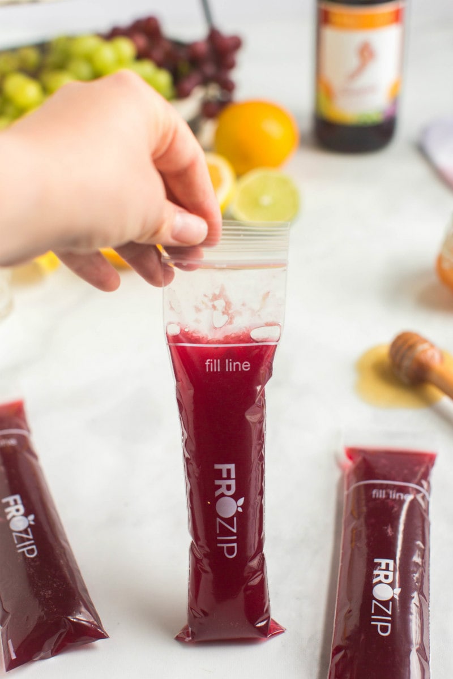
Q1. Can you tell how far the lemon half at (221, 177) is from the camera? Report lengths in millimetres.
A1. About 852 mm.

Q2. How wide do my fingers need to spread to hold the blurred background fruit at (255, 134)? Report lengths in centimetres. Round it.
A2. About 7 cm.

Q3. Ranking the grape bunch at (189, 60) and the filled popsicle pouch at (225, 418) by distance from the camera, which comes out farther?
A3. The grape bunch.

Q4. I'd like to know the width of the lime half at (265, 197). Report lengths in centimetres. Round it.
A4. About 5 cm.

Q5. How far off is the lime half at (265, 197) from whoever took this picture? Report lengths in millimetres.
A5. About 862 mm.

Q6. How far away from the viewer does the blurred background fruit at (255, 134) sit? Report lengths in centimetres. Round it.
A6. About 89 cm.

